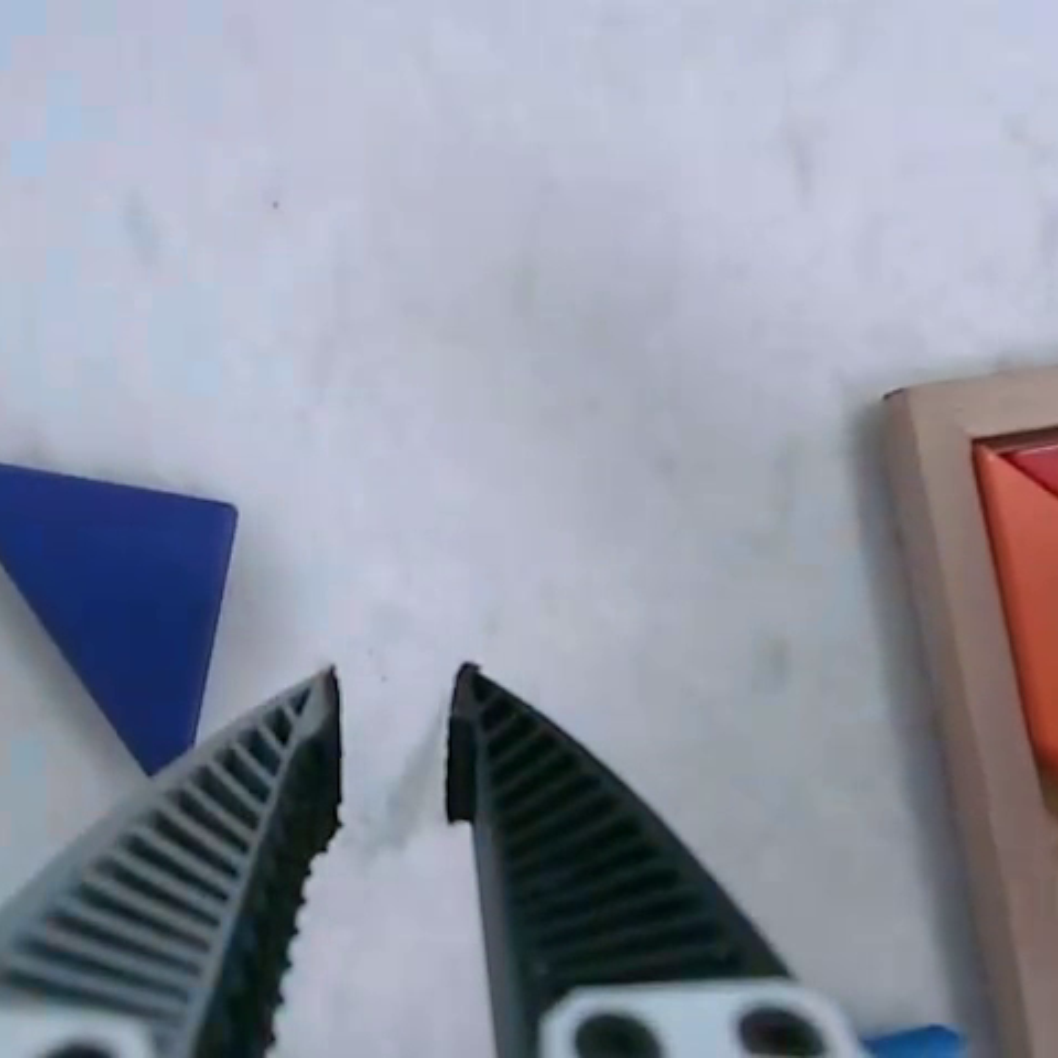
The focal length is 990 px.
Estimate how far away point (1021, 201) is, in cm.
16.5
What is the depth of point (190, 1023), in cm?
7.6
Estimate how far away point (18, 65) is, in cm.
16.0
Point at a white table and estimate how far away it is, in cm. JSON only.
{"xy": [576, 223], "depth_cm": 16.2}
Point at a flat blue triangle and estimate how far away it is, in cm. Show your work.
Pixel: (111, 587)
Edge pixels: (38, 619), (208, 501)
Span in the image = √((208 - 38)² + (619 - 501)²) = 207 px
Real span ≈ 3.0 cm
Depth = focal length · real span / span in the image = 990 · 3.0 / 207 = 14.3 cm
